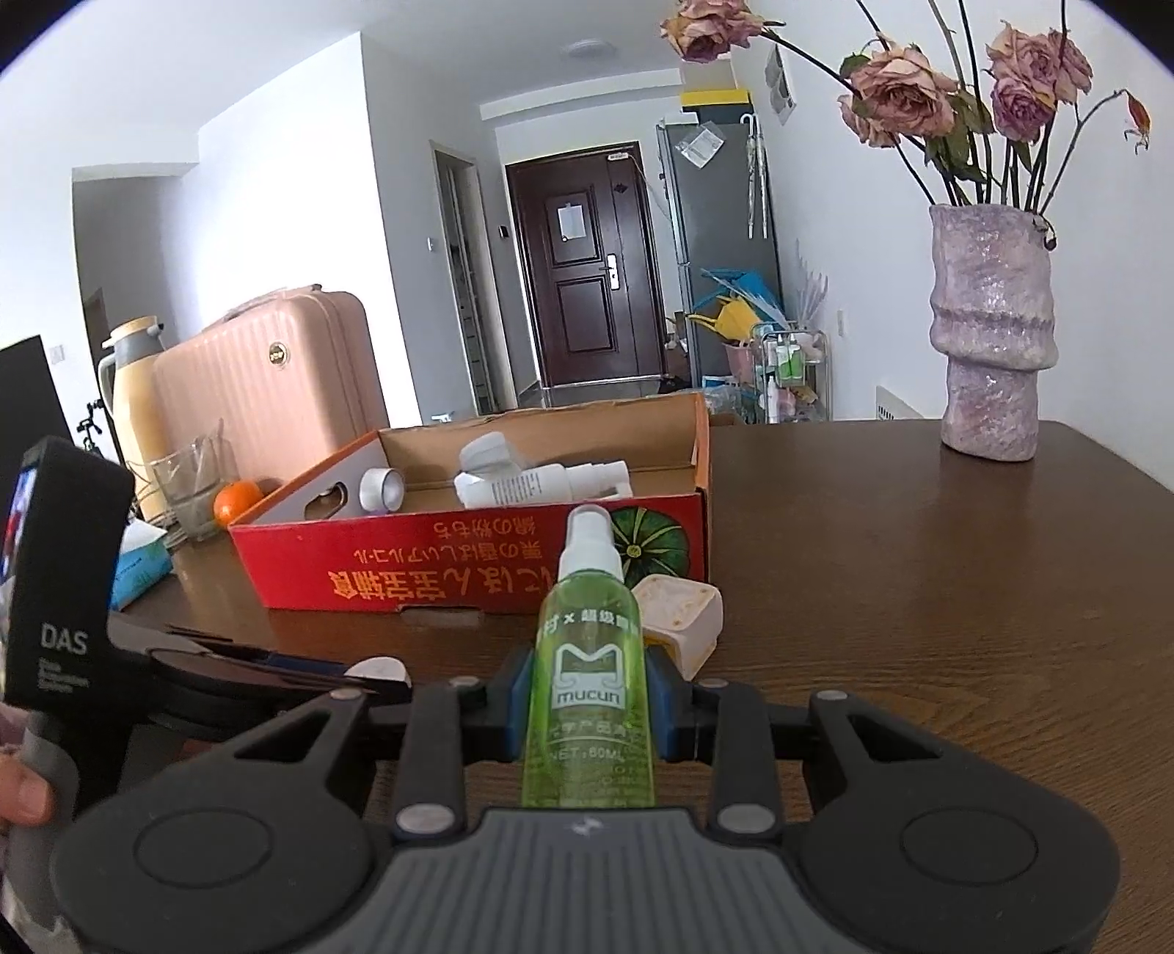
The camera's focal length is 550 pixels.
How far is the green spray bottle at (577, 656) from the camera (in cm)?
13.8
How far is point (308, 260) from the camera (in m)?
2.491
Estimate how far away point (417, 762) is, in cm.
6.8
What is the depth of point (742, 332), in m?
2.421
